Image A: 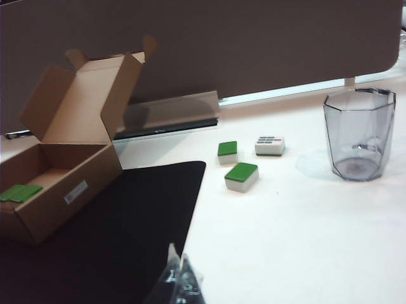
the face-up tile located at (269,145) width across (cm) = 3.3
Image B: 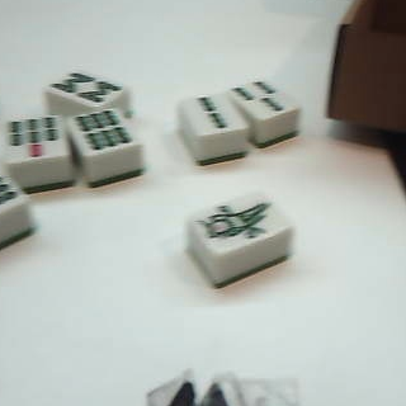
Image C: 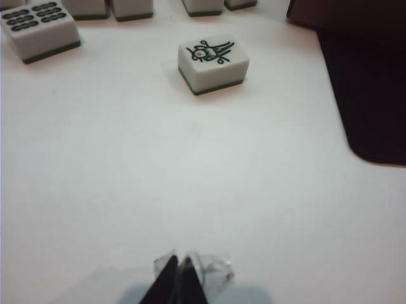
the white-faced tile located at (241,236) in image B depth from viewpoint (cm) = 26.6
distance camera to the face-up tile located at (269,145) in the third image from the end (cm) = 47.0
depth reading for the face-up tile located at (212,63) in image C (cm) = 19.8
